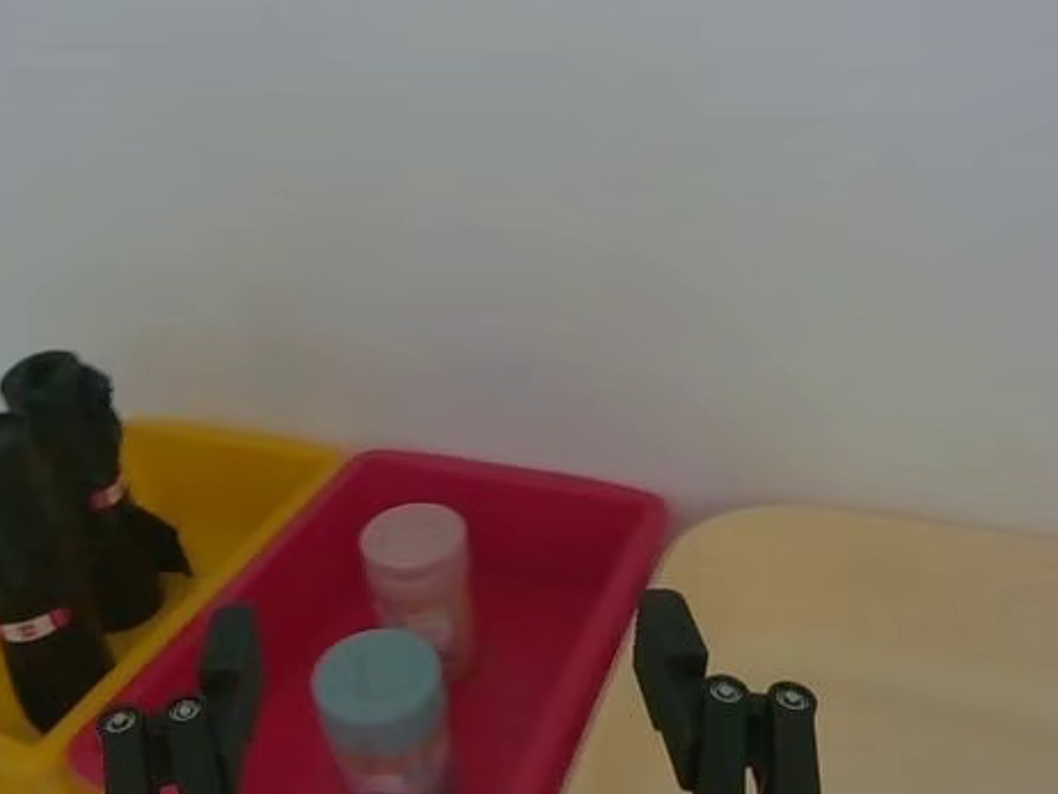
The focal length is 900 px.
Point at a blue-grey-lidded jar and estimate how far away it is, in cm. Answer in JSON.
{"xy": [379, 683], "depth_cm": 34.2}
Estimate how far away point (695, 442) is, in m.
0.439
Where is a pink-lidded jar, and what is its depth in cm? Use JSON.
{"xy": [415, 545], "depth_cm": 41.6}
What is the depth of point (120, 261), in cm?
56.7
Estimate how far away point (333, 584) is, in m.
0.496
